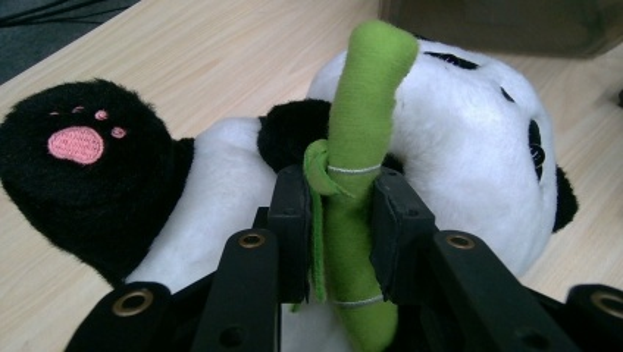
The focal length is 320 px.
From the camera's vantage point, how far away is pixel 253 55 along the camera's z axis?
0.935 ft

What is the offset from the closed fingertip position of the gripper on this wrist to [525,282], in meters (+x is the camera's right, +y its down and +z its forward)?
(0.133, 0.063, 0.097)

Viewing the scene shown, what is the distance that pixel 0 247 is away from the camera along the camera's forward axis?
0.232 m

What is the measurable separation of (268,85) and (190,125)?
0.073 metres

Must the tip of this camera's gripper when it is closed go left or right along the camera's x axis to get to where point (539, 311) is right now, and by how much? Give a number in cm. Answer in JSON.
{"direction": "right", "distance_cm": 2.7}

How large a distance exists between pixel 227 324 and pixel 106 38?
0.345 m

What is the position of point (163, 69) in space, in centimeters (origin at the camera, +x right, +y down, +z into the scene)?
(-13.2, -9.5, 28.3)

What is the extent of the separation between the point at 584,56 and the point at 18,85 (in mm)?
494

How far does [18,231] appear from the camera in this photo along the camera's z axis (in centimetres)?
23.6

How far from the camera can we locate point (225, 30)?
29.6 cm

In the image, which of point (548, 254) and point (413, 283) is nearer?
point (413, 283)

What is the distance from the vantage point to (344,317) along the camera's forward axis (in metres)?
0.106

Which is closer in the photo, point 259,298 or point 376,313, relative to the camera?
point 259,298

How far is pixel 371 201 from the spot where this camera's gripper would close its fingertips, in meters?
0.018

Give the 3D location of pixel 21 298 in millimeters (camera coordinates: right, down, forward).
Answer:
(-200, 85, 219)

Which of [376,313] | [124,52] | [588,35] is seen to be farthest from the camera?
[124,52]

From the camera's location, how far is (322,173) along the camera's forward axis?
9.4cm

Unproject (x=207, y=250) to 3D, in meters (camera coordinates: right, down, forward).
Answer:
(-0.030, 0.021, 0.093)

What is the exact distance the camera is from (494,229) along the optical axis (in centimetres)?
9.8

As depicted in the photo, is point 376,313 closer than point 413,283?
No

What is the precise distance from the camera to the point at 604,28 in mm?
237

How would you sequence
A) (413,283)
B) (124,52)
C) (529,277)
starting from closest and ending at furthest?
1. (413,283)
2. (529,277)
3. (124,52)

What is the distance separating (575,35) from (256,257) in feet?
1.022

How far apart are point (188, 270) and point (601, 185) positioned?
28.6cm

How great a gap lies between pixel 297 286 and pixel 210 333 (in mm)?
36

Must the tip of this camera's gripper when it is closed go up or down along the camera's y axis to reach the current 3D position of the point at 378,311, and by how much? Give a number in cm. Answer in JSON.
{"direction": "down", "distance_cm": 3.6}

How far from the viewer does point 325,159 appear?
0.311 ft
